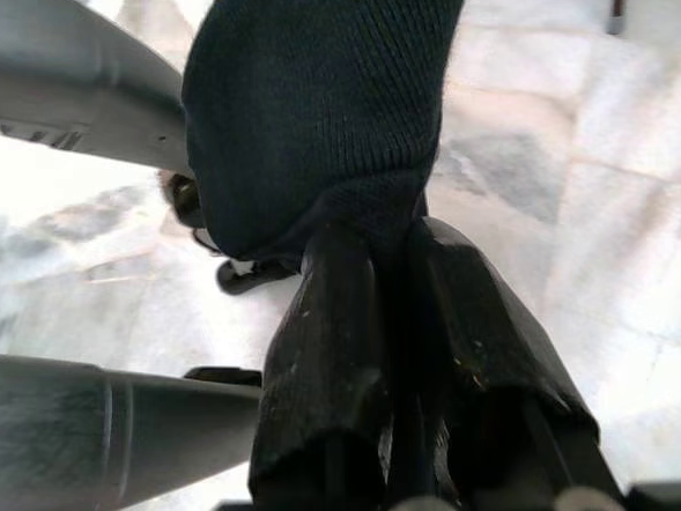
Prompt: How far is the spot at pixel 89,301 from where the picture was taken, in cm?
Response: 85.4 centimeters

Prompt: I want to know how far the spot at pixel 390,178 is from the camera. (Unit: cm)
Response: 8.0 centimeters

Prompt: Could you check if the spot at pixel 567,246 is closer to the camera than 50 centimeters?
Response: nope

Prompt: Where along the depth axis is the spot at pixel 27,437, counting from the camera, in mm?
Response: 221 millimeters

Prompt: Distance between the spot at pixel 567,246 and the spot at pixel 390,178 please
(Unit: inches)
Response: 30.5 inches

